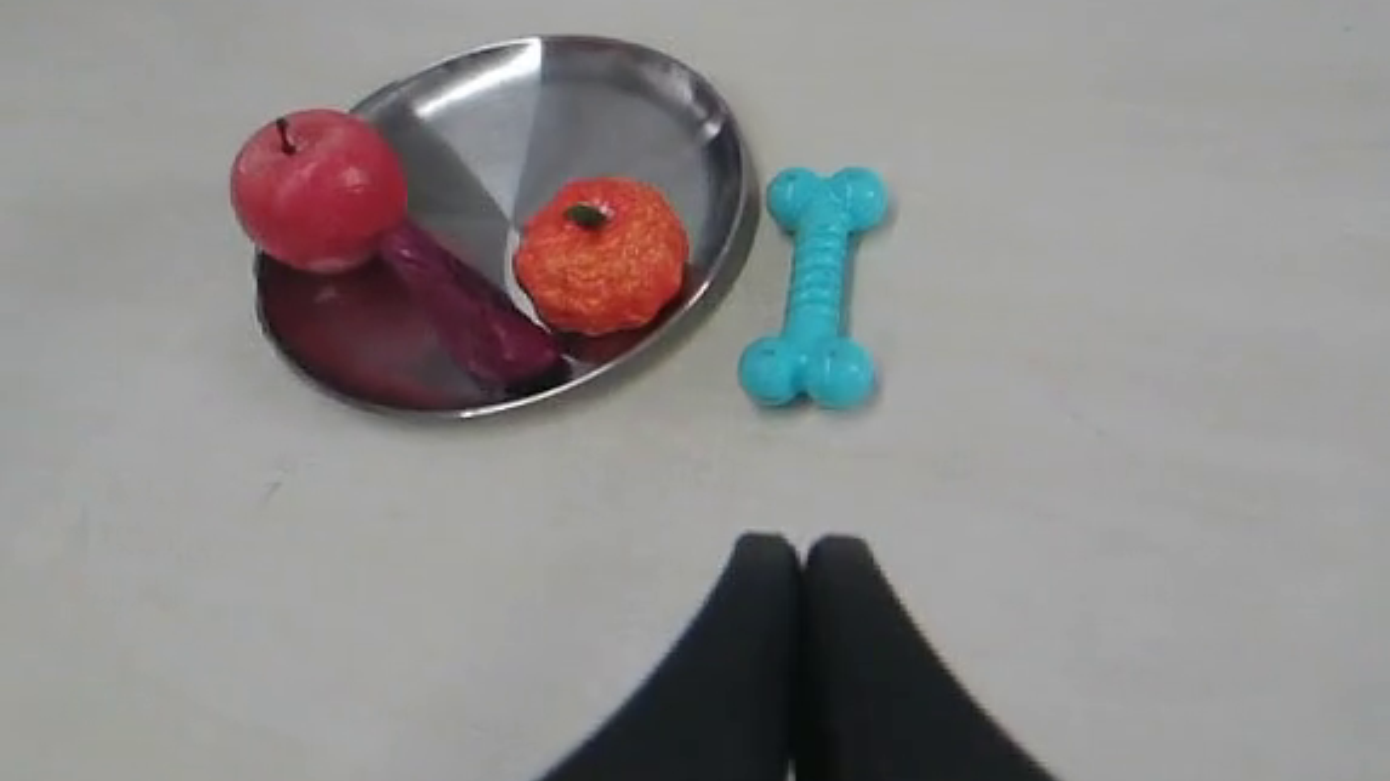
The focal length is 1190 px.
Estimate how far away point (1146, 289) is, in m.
0.55
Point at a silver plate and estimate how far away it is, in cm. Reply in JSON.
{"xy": [547, 90], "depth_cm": 68.6}
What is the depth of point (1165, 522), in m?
0.48
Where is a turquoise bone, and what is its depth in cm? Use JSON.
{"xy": [818, 287], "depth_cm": 54.5}
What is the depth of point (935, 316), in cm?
55.5
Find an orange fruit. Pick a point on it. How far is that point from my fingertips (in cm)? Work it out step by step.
Where the fingertips would meet: at (789, 660), depth ≈ 12.0 cm
Orange fruit: at (600, 253), depth ≈ 54.2 cm
Ahead = object depth - fingertip depth = 54.2 - 12.0 = 42.2 cm
Right of the fingertips ≈ -8.0 cm
Down from the fingertips ≈ -6.6 cm
Total distance = sqrt(ahead^2 + right^2 + down^2) = sqrt(42.2^2 + (-8.0)^2 + (-6.6)^2) = 43.5 cm
